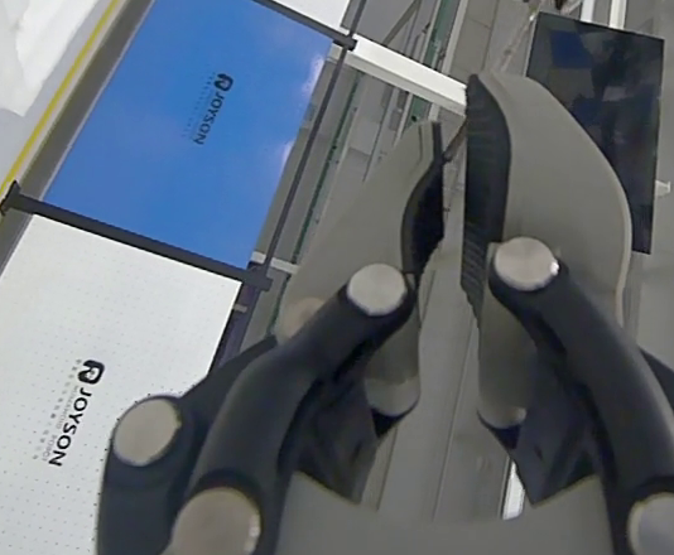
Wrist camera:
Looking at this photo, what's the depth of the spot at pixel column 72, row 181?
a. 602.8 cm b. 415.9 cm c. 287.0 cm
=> c
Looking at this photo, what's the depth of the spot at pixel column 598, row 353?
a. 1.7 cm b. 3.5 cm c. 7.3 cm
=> c
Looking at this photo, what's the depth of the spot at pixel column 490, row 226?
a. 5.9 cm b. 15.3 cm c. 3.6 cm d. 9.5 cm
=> d
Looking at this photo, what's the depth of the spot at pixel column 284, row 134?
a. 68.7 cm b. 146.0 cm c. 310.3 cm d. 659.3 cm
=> c
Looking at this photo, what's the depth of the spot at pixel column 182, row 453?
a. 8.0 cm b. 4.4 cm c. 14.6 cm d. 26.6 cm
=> a
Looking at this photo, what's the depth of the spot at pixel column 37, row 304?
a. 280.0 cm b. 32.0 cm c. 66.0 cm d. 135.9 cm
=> a
